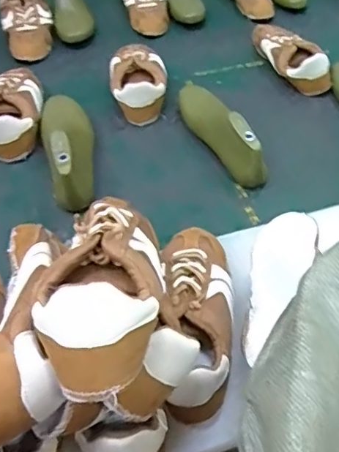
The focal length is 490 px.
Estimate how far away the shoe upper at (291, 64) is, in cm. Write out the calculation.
Edge pixels: (256, 25), (330, 88)
True span: about 19.6 cm
Span in the image = sqrt((330 - 256)^2 + (88 - 25)^2) = 97 px
Depth = focal length * true span / span in the image = 490 * 19.6 / 97 = 99.0 cm
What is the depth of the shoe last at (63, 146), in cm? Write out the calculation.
Edge pixels: (67, 96), (66, 211)
True span: about 18.5 cm
Span in the image = sqrt((67 - 66)^2 + (211 - 96)^2) = 115 px
Depth = focal length * true span / span in the image = 490 * 18.5 / 115 = 78.8 cm
